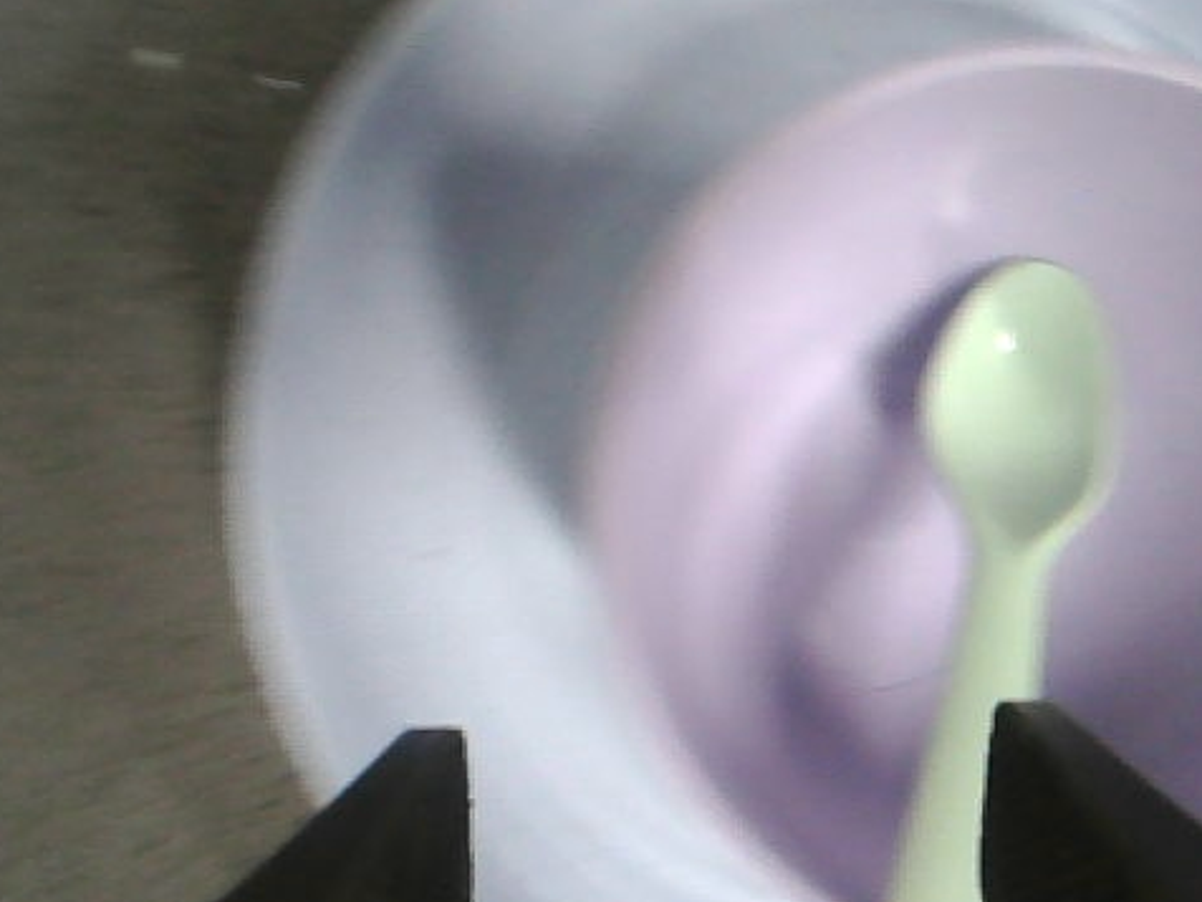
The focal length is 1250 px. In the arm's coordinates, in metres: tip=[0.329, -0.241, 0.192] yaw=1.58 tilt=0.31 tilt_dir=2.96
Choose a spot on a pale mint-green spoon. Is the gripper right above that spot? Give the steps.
Pale mint-green spoon: at (1016, 410)
Where the gripper would land: (689, 646)
Gap right in the image ≈ 0.056 m
Gap up in the image ≈ 0.036 m
Image right, in the arm's axes = (cos(yaw), sin(yaw)) = (cos(1.58), sin(1.58)) = (-0.009, 1.000)
Image up, in the arm's axes = (-sin(yaw), cos(yaw)) = (-1.000, -0.009)
Move = gap right · image right + gap up · image up = 0.056 · (-0.009, 1.000) + 0.036 · (-1.000, -0.009) = (-0.037, 0.056) m
Goal = tip + move = (0.329, -0.241) + (-0.037, 0.056) = (0.292, -0.185) m
Distance to move = √((-0.037)² + 0.056²) = 0.067 m
Lined up (within 0.02 m)? 0.067 ≥ 0.02, so no
